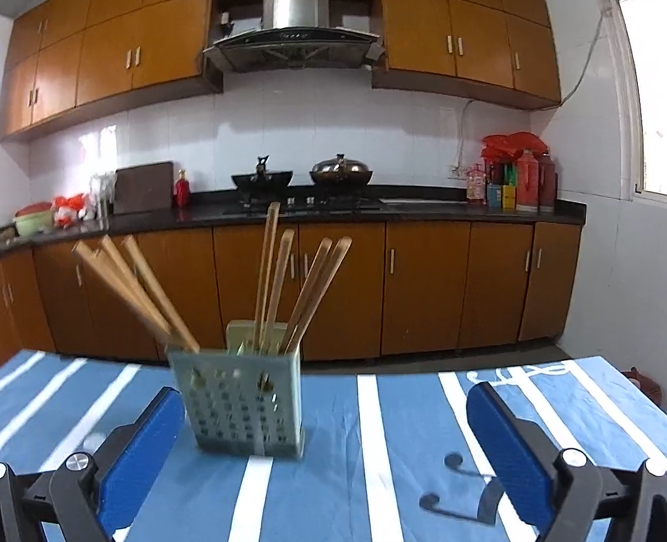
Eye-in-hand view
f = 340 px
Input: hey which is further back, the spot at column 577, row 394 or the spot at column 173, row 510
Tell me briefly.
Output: That's the spot at column 577, row 394.
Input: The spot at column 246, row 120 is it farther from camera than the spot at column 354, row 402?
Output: Yes
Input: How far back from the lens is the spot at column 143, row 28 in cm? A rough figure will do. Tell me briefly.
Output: Approximately 127 centimeters.
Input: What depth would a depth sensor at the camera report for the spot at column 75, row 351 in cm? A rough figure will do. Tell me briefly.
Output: About 152 centimeters from the camera.
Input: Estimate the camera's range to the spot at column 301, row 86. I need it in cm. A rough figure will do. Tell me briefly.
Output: Roughly 179 centimeters.
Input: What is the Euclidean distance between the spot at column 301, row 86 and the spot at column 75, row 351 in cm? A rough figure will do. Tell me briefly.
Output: I'd say 204 centimeters.
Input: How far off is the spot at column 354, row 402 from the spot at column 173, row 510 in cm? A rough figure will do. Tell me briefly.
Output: Roughly 28 centimeters.
